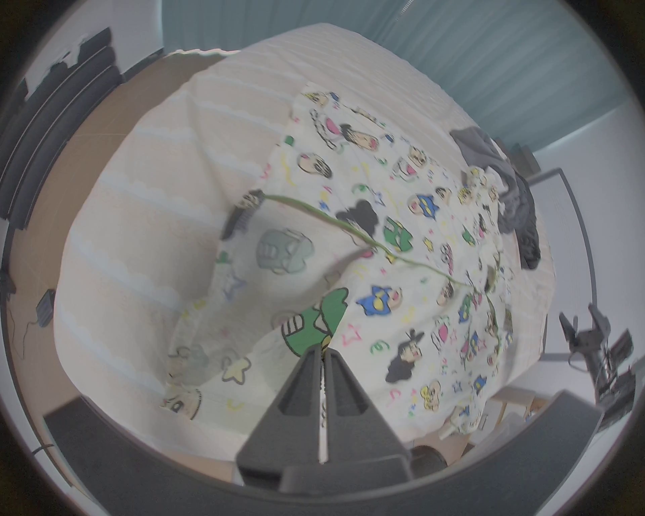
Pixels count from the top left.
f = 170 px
From the camera's viewpoint, is the surface at x=272, y=332 closer in than the surface at x=458, y=243? Answer: yes
Tell me how far into the scene the surface at x=307, y=110 sits, measured from the camera. Answer: roughly 7.3 in
Quick check: how far is the surface at x=272, y=225 from the surface at x=299, y=120? Answer: roughly 6.1 in
distance camera the surface at x=272, y=185 Answer: roughly 6.0 in
Determine whether the surface at x=299, y=120 or the surface at x=180, y=176 is closer to the camera. Answer: the surface at x=180, y=176
Looking at this photo, what's the depth of the surface at x=272, y=225? Answer: roughly 5.7 in
